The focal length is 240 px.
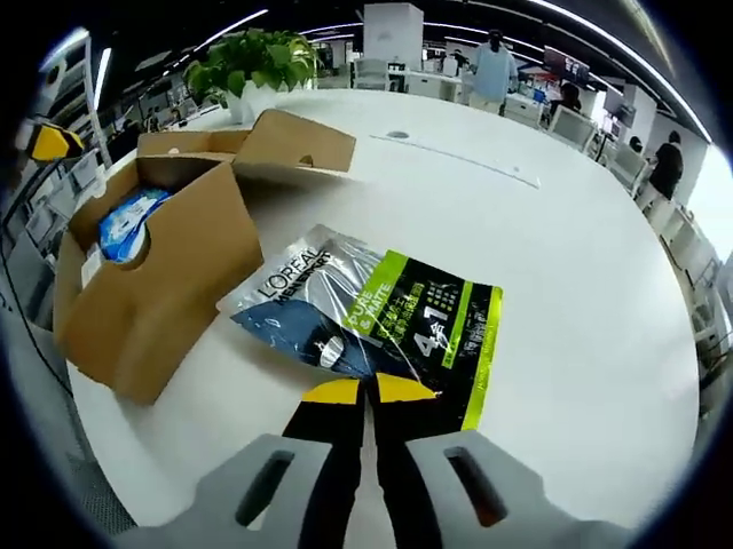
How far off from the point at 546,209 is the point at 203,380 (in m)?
0.398

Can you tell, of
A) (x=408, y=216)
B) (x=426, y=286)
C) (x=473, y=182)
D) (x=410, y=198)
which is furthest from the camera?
(x=473, y=182)

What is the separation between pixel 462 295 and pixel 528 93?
548.0 centimetres

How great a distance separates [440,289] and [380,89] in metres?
3.306

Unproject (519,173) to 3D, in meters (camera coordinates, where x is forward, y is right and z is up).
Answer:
(0.310, 0.244, 0.157)

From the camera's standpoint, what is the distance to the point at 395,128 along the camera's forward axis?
40.9 cm

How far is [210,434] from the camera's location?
9.7 centimetres

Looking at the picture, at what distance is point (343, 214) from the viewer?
223 millimetres

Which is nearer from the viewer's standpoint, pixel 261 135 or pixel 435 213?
pixel 261 135

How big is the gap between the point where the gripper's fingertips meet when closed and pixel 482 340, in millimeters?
61

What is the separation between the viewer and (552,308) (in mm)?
154

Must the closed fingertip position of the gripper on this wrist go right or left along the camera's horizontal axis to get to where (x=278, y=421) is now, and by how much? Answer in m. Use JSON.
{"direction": "left", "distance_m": 0.061}

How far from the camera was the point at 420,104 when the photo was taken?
0.608 meters

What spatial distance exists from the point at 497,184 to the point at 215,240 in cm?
32.2

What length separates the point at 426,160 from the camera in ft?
1.015

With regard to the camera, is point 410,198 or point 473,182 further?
point 473,182

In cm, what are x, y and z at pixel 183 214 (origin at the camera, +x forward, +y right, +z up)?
(10.2, -10.2, 3.1)

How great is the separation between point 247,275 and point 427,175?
234 mm

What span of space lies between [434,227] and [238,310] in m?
0.174

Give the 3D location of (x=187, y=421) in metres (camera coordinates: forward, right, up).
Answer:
(0.098, -0.115, -0.097)

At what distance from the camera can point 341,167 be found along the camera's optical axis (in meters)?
0.242

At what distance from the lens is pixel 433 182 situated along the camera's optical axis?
26.7cm

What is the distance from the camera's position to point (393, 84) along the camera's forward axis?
2503 mm

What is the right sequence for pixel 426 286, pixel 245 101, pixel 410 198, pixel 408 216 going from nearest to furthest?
pixel 426 286
pixel 408 216
pixel 410 198
pixel 245 101

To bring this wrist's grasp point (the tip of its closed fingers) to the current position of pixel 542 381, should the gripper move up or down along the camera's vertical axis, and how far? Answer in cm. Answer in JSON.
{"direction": "down", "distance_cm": 2.0}

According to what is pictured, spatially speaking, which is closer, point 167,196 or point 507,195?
point 167,196

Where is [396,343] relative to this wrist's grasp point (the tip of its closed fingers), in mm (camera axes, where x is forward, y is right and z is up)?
(5, 5, 14)
